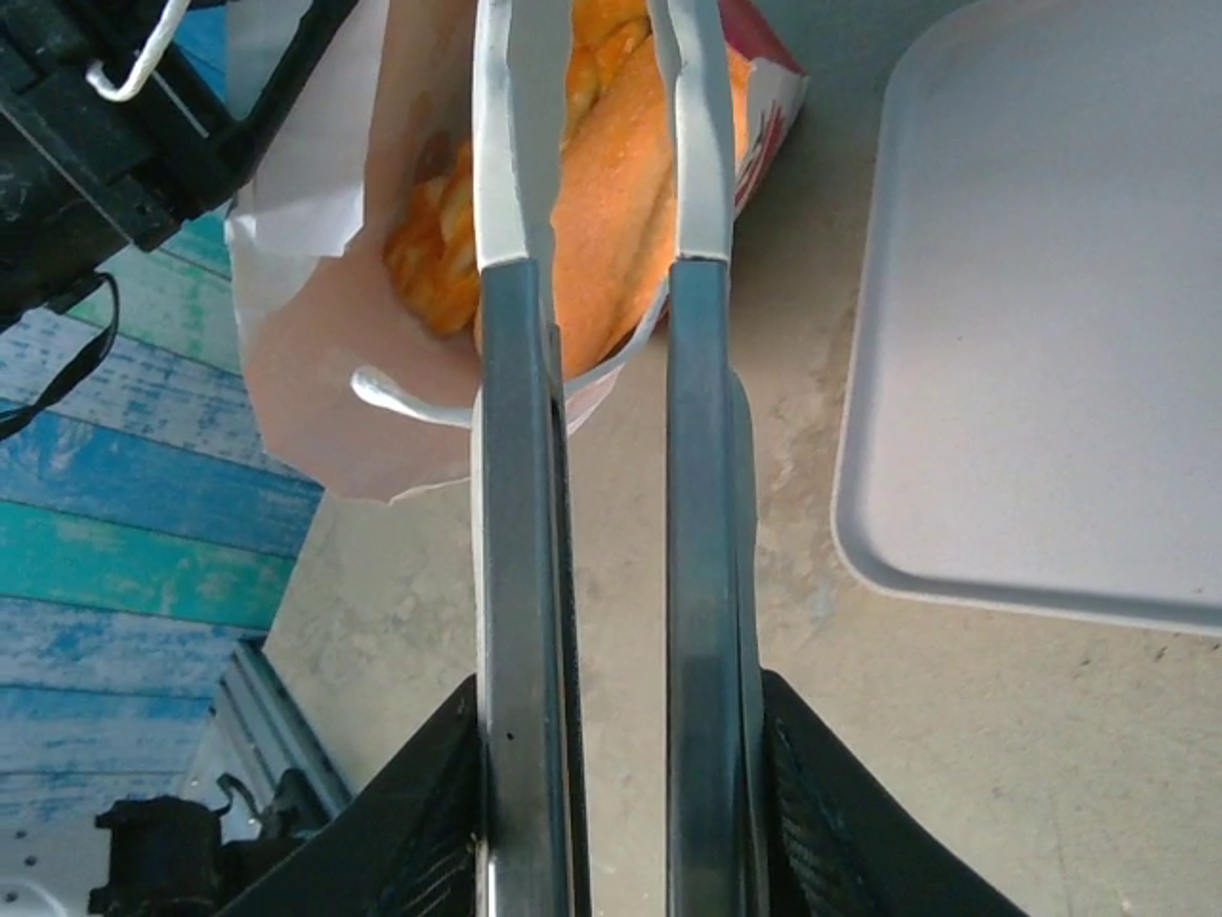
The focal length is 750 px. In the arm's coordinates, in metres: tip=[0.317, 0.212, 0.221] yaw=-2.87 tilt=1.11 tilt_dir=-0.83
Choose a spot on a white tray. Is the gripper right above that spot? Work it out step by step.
White tray: pixel (1033, 444)
Spot straight below the gripper: (1084, 767)
Gap right in the image: about 0.012 m (measured parallel to the ground, though from here the point appears left of the landing spot)
Gap up in the image: about 0.109 m
Image right, in the arm's axes = (cos(yaw), sin(yaw)) = (cos(-2.87), sin(-2.87)) = (-0.963, -0.268)
Image up, in the arm's axes = (-sin(yaw), cos(yaw)) = (0.268, -0.963)
Move = gap right * image right + gap up * image up = 0.012 * (-0.963, -0.268) + 0.109 * (0.268, -0.963) = (0.018, -0.108) m
Goal = tip + move = (0.317, 0.212) + (0.018, -0.108) = (0.335, 0.104) m
Distance to move = sqrt(0.018^2 + (-0.108)^2) = 0.109 m
Lined up (within 0.02 m)? 0.109 >= 0.02, so no
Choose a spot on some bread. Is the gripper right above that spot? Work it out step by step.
Bread: pixel (613, 199)
Spot straight below the gripper: (1084, 767)
Gap right in the image: about -0.090 m
Gap up in the image: about 0.214 m
Image right, in the arm's axes = (cos(yaw), sin(yaw)) = (cos(-2.87), sin(-2.87)) = (-0.963, -0.268)
Image up, in the arm's axes = (-sin(yaw), cos(yaw)) = (0.268, -0.963)
Move = gap right * image right + gap up * image up = -0.090 * (-0.963, -0.268) + 0.214 * (0.268, -0.963) = (0.144, -0.182) m
Goal = tip + move = (0.317, 0.212) + (0.144, -0.182) = (0.461, 0.030) m
Distance to move = sqrt(0.144^2 + (-0.182)^2) = 0.232 m
Lined up (within 0.02 m)? 0.232 >= 0.02, so no
